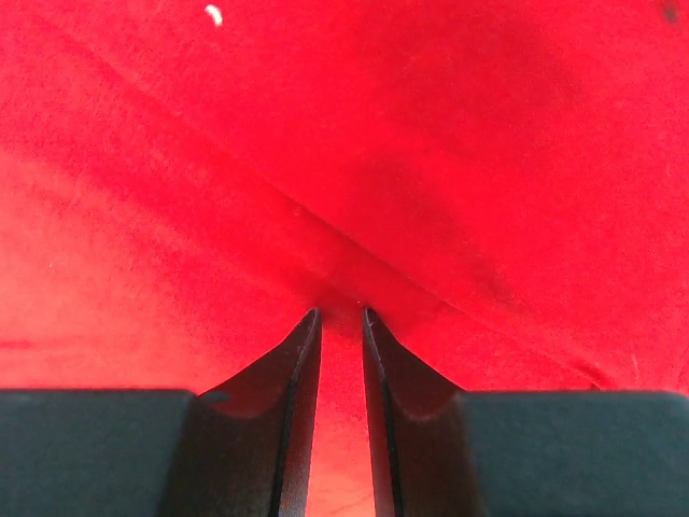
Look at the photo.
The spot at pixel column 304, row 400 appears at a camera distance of 105 mm.
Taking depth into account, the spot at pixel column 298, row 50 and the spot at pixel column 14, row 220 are 112 mm apart.
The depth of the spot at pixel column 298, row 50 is 107 mm.
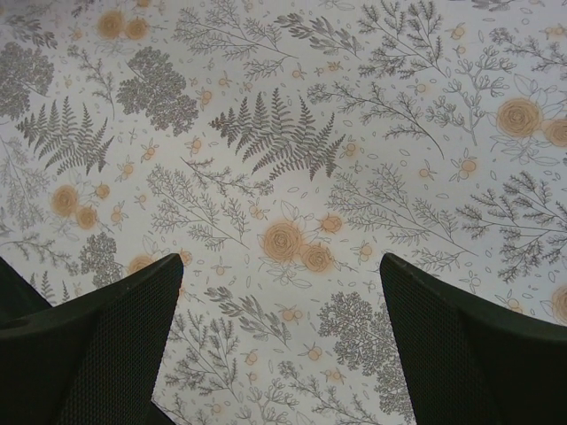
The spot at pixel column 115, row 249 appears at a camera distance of 419 mm.
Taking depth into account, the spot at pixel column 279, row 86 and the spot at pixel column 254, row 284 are 224 mm apart.
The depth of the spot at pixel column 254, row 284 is 378 mm.
